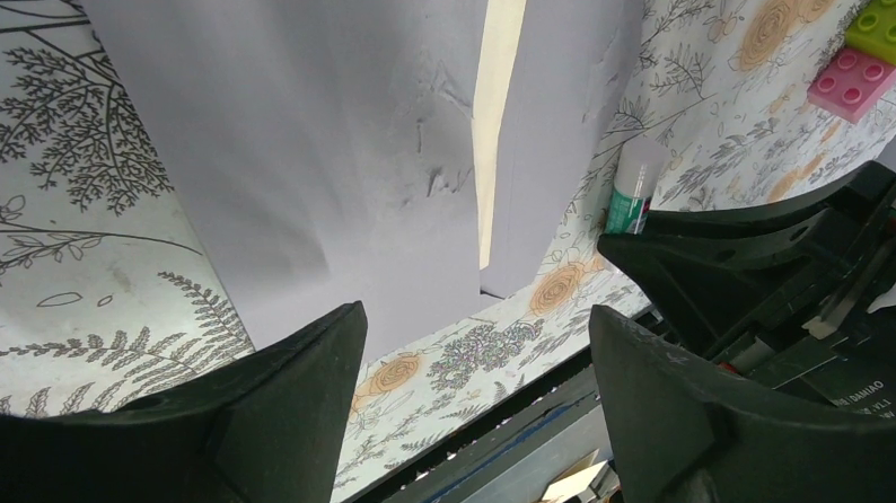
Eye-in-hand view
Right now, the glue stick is 13 centimeters from the gripper tips.
